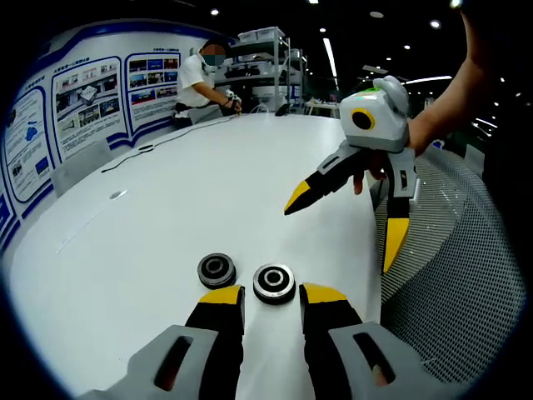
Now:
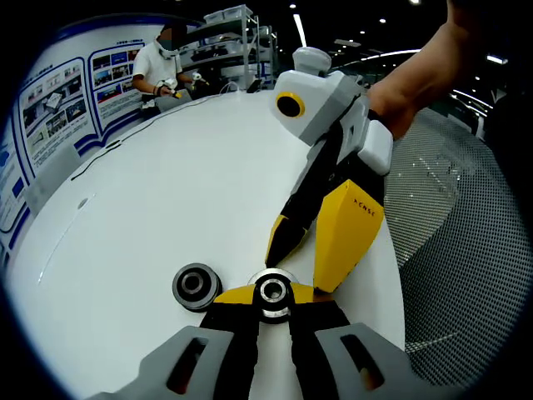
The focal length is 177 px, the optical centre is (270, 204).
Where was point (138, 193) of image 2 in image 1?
[172, 195]
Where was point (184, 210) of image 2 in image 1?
[213, 214]
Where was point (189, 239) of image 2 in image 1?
[215, 237]
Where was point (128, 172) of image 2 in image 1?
[162, 176]
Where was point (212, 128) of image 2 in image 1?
[241, 148]
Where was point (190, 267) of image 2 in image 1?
[214, 255]
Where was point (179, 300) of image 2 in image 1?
[201, 277]
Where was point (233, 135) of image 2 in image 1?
[260, 157]
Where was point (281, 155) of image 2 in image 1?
[299, 179]
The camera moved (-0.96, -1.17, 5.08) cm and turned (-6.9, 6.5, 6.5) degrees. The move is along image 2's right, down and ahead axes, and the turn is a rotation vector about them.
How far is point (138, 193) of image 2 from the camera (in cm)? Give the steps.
Match in image 1: (172, 195)
Lens distortion: too large to triangulate
Depth: about 25.0 cm
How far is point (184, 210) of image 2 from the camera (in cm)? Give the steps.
Match in image 1: (213, 214)
Lens distortion: too large to triangulate
Depth: about 21.6 cm
